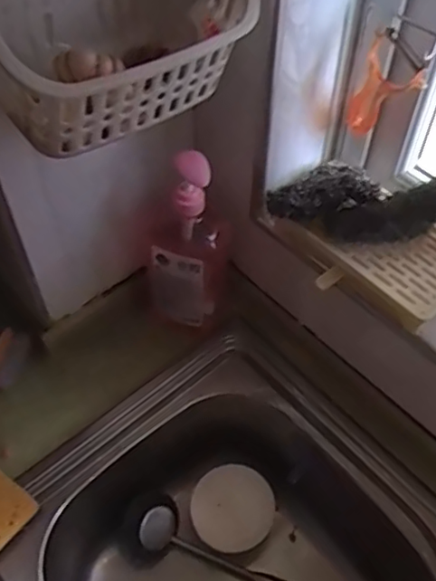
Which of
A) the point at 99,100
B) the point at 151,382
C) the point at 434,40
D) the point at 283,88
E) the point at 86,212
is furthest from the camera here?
the point at 151,382

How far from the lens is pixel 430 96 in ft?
1.909

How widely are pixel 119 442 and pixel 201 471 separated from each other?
162mm

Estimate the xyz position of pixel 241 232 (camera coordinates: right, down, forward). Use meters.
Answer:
(0.029, -0.071, 0.704)

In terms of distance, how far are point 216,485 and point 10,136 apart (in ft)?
1.774

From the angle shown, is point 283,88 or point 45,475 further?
point 45,475

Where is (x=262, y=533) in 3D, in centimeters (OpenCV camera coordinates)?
(6.1, 32.5, 78.0)

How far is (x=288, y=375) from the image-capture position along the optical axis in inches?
30.12

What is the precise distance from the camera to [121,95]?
43.2 cm

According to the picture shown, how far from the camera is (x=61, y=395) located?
74.0 cm

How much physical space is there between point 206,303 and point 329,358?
175 mm

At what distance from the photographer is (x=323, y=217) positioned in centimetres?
61.2

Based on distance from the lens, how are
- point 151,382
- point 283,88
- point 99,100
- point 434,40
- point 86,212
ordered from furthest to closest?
point 151,382 → point 86,212 → point 283,88 → point 434,40 → point 99,100

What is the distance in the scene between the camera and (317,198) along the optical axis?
60.5 centimetres

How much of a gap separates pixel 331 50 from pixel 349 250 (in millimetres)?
207

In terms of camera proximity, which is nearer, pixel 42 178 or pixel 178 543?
pixel 42 178

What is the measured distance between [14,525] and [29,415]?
5.16 inches

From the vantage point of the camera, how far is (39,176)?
22.98 inches

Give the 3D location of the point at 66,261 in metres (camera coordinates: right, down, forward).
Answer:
(-0.176, -0.035, 0.697)

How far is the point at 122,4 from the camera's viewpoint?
1.746 ft

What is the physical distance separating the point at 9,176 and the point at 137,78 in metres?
0.196

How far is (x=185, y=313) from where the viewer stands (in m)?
0.736

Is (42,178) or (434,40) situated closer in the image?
(434,40)
